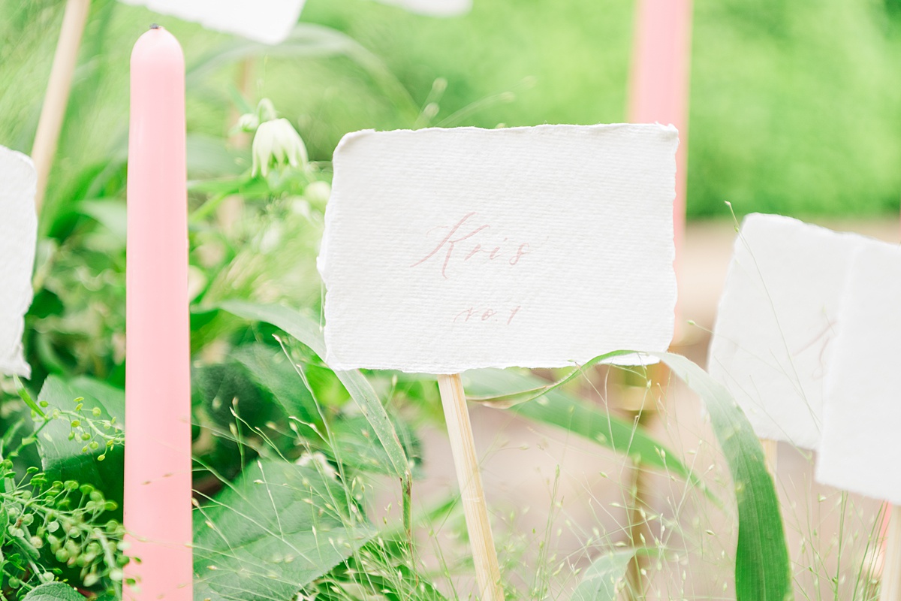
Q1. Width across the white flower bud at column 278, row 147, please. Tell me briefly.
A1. I'd estimate 1.8 centimeters.

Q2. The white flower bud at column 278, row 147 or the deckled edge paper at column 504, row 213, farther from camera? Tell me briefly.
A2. That would be the white flower bud.

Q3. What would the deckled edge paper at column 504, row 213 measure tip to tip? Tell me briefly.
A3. About 10.5 centimeters, I think.

